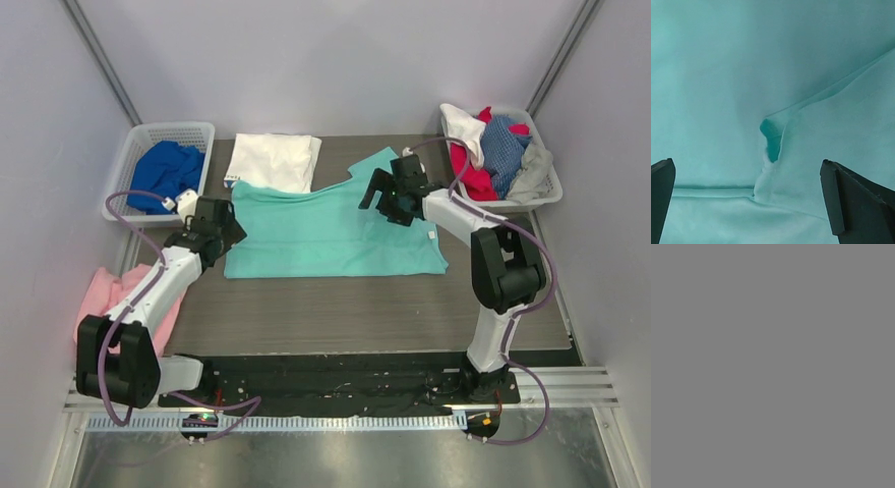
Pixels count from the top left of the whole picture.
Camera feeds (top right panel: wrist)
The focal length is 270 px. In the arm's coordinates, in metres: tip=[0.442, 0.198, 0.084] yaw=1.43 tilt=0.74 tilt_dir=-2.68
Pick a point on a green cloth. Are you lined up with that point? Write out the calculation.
Green cloth: pixel (704, 87)
Where the gripper would land if lowered straight down: (787, 136)
Gap right in the picture: about -0.074 m
Gap up in the picture: about 0.034 m
Picture right, in the arm's axes = (cos(yaw), sin(yaw)) = (cos(1.43), sin(1.43)) = (0.140, 0.990)
Picture up, in the arm's axes = (-sin(yaw), cos(yaw)) = (-0.990, 0.140)
Move = gap right * picture right + gap up * picture up = -0.074 * (0.140, 0.990) + 0.034 * (-0.990, 0.140) = (-0.044, -0.068) m
Target = tip + move = (0.442, 0.198) + (-0.044, -0.068) = (0.398, 0.130) m
Distance to move = sqrt((-0.044)^2 + (-0.068)^2) = 0.081 m
Lined up (within 0.02 m)? 0.081 >= 0.02, so no
